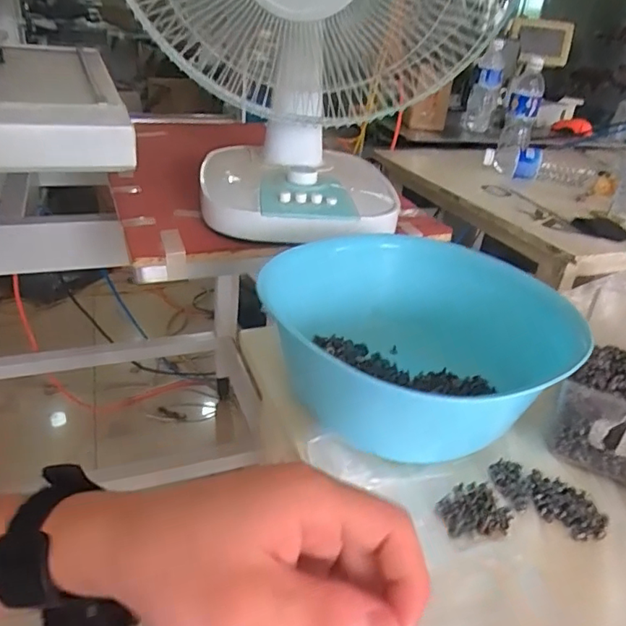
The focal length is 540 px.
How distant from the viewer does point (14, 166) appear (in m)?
0.46

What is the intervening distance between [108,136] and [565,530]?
47.4cm

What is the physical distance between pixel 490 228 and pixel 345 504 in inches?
30.11

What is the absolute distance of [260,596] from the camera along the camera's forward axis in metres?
0.20

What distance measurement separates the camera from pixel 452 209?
0.93 meters

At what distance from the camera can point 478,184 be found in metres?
1.06

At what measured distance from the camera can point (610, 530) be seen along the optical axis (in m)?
0.34

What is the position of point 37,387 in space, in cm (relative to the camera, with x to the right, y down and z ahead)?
(-76.7, 20.9, 149.3)

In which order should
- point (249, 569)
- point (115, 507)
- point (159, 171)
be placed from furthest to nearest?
1. point (159, 171)
2. point (115, 507)
3. point (249, 569)

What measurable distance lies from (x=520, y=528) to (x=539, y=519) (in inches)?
0.70

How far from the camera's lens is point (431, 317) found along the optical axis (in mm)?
492

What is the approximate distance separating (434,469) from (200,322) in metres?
1.60

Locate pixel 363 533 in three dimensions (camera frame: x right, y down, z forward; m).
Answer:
(0.020, 0.087, 0.212)

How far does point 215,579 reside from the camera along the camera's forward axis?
0.666ft

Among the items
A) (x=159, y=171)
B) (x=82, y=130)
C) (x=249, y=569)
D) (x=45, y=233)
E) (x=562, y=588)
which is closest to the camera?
(x=249, y=569)

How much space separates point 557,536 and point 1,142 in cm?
51.3

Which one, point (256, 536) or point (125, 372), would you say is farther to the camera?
point (125, 372)

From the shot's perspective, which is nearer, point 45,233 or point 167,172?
point 45,233

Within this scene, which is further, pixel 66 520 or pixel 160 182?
pixel 160 182

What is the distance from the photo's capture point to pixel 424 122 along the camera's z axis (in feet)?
4.39

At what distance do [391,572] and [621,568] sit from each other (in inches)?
7.76

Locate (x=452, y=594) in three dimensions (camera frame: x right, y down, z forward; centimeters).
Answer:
(7.6, 15.5, 29.4)

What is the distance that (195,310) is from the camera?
1.92 meters
